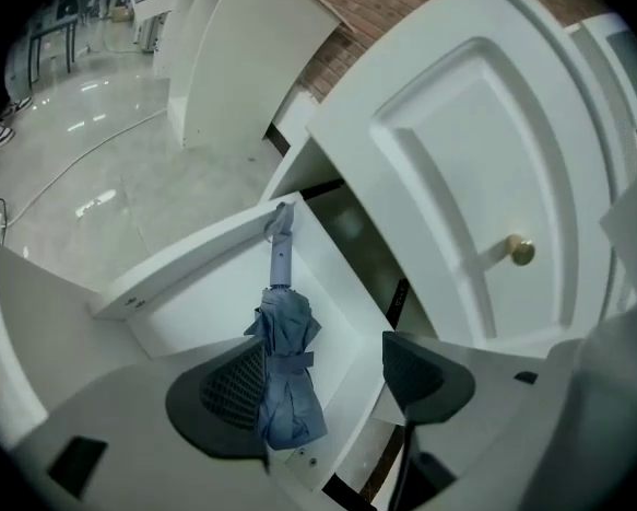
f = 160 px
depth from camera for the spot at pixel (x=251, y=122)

around 68.5cm

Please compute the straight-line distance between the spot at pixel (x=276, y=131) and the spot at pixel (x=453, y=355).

around 113.3cm

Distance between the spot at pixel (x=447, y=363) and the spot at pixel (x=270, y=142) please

around 120.5cm

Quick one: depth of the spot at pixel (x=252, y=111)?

around 62.0cm

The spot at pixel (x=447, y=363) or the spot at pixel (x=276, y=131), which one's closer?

the spot at pixel (x=447, y=363)

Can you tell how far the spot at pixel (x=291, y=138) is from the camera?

around 81.1cm

